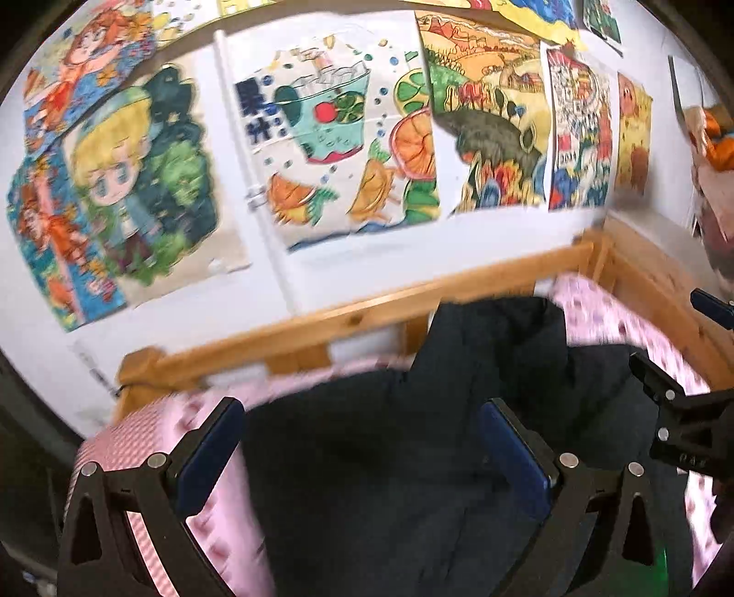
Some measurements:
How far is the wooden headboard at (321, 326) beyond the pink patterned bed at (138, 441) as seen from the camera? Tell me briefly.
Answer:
Close to 25 centimeters.
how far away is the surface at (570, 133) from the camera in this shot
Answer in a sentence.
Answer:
The camera is 36 centimeters from the surface at (570, 133).
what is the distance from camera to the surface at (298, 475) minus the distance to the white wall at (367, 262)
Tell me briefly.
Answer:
Looks like -27 centimeters.
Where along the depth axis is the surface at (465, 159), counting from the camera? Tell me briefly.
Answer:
Close to 38 centimeters.
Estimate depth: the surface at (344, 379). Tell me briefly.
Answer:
27 centimeters or so.
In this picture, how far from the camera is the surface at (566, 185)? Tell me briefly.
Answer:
Approximately 44 centimeters.
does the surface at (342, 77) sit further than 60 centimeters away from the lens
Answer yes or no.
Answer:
no
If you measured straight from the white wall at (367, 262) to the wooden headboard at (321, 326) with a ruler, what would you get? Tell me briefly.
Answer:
13 centimeters or so.
